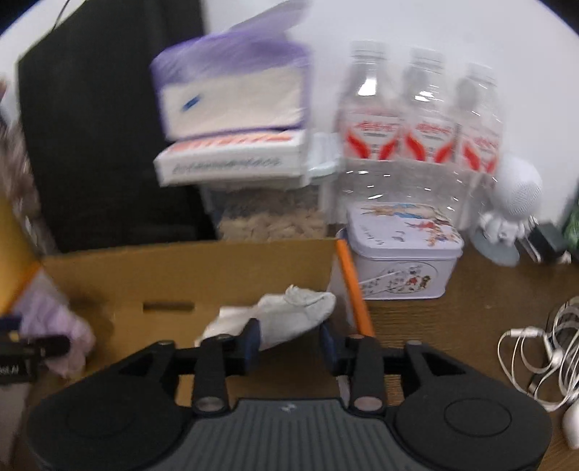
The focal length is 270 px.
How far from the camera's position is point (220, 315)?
22.1cm

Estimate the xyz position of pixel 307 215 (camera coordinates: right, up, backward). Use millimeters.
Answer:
(13, 36, -218)

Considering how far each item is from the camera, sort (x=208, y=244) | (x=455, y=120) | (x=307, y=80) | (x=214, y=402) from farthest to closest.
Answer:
(x=455, y=120)
(x=208, y=244)
(x=307, y=80)
(x=214, y=402)

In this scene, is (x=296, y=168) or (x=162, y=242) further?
(x=162, y=242)

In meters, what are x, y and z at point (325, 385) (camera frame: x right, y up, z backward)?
(0.024, -0.091, -0.180)

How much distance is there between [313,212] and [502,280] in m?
0.24

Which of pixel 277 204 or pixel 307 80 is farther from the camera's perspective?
pixel 277 204

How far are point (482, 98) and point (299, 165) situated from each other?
237 millimetres

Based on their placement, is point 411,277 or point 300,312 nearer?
point 300,312

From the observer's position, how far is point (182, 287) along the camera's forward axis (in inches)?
8.30

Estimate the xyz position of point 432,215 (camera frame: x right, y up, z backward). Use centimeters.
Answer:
(13.9, 4.4, -23.7)

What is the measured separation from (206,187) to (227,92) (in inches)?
2.94

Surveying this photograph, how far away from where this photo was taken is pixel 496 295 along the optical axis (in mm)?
228

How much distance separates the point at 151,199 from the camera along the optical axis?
21.5cm

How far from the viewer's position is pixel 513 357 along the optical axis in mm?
167

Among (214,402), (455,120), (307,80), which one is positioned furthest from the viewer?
(455,120)

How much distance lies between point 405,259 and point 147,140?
23.3 cm

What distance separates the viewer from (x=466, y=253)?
28.3 centimetres

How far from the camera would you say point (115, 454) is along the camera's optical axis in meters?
0.03

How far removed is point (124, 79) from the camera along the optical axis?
0.481ft

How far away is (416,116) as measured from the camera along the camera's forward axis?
0.715 feet

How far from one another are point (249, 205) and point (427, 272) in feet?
0.53

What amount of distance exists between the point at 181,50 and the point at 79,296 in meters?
0.25
